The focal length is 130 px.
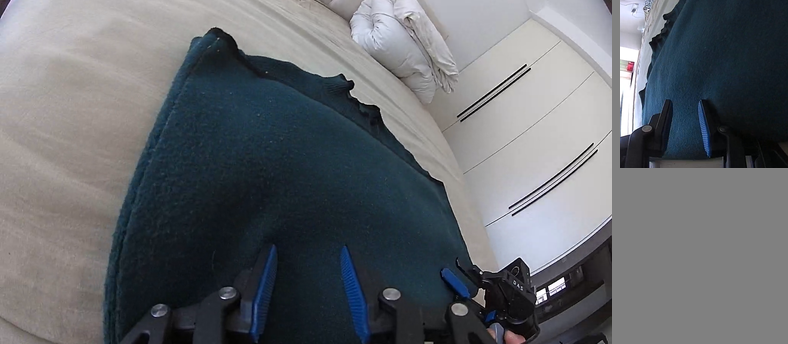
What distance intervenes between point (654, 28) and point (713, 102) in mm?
626

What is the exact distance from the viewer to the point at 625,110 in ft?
6.97

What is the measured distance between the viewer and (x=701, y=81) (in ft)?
0.45

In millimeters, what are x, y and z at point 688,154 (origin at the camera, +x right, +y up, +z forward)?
(-15, -84, 139)

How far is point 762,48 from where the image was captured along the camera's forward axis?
86 mm

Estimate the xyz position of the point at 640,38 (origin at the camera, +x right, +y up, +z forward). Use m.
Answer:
(-1.124, 0.802, 2.056)

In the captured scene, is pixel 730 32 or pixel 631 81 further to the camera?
pixel 631 81

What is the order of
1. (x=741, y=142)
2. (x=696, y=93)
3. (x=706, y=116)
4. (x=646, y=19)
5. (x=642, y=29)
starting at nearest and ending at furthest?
(x=741, y=142) → (x=706, y=116) → (x=696, y=93) → (x=646, y=19) → (x=642, y=29)

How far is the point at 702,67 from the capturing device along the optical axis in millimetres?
137

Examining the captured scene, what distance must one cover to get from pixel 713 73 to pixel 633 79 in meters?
2.16

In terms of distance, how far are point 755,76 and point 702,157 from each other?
9.9 cm

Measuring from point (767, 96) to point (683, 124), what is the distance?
109 millimetres

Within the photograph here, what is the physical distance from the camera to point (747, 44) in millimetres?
96

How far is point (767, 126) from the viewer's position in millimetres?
78

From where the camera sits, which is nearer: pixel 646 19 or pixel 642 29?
pixel 646 19

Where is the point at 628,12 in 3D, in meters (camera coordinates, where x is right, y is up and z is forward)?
(-1.190, 1.137, 1.602)

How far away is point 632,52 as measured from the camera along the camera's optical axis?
6.384 ft

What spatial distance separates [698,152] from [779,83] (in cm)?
10.7

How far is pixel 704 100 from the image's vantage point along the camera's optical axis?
0.391 feet

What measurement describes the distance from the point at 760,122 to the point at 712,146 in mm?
36

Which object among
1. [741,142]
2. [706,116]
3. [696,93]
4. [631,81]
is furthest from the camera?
[631,81]

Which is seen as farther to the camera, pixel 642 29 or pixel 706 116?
pixel 642 29

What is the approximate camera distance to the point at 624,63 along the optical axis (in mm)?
2292
